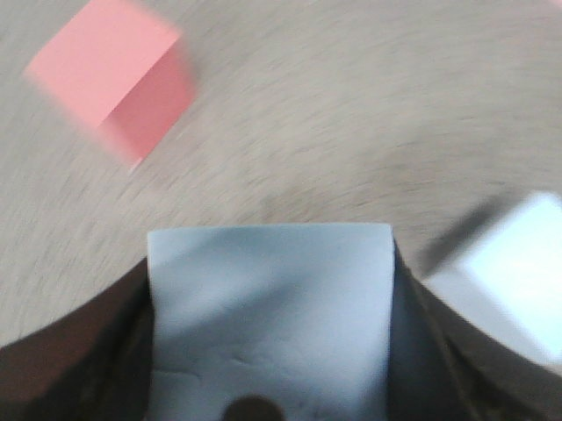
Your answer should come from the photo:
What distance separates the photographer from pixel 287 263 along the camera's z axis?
0.325 ft

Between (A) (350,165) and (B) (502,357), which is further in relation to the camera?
(A) (350,165)

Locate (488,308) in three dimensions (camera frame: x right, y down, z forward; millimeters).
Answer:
(98, 56, 206)

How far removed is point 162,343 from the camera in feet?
0.323

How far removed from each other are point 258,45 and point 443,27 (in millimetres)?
141

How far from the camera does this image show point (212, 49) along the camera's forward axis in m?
0.327

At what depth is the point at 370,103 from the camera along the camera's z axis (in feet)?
1.009

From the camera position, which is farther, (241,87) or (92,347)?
(241,87)

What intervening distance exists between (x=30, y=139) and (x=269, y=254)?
0.274 m

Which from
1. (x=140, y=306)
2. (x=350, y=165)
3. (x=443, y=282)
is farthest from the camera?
(x=350, y=165)

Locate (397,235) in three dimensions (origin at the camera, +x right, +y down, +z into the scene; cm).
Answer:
(7.3, 2.8, 27.4)

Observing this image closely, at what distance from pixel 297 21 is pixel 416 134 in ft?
0.419

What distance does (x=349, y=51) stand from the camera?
323mm

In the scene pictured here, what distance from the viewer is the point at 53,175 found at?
0.295 m

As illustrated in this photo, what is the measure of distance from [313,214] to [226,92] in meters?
0.112

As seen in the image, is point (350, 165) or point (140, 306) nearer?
point (140, 306)

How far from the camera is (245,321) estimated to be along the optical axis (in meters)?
0.098

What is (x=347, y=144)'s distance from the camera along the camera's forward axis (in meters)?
0.297

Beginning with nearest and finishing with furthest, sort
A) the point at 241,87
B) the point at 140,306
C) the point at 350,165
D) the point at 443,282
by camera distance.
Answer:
1. the point at 140,306
2. the point at 443,282
3. the point at 350,165
4. the point at 241,87

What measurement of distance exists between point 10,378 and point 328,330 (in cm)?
6.1

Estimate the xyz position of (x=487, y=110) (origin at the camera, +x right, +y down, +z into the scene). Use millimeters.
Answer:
(144, -57, 303)

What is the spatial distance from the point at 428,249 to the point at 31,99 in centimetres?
29.6

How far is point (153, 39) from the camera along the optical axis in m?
0.257
